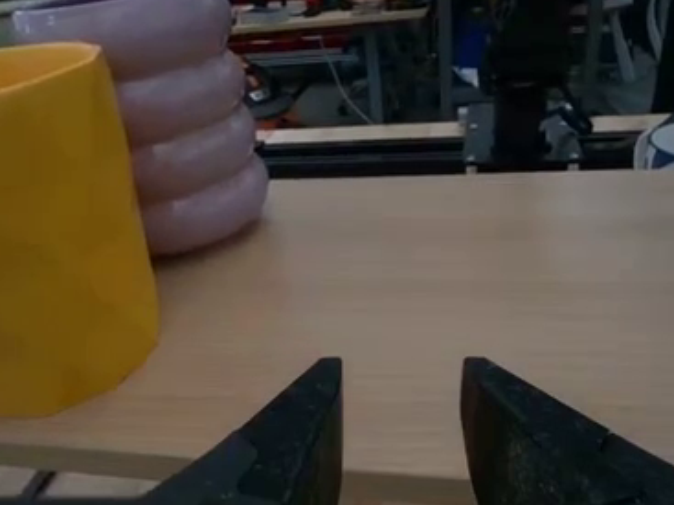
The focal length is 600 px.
1. Which is at less depth: point column 439, row 465 or point column 195, row 30?
A) point column 195, row 30
B) point column 439, row 465
B
2. which is nearer, point column 346, row 114 or point column 276, row 267
A) point column 346, row 114
B) point column 276, row 267
B
3. Range to point column 362, row 24?
A) 109.0 inches
B) 10.3 inches
C) 22.6 inches
D) 49.6 inches
A
4. Depth reading at point column 393, row 43?
A) 85.1 inches
B) 242.1 inches
C) 170.8 inches
D) 120.6 inches
D
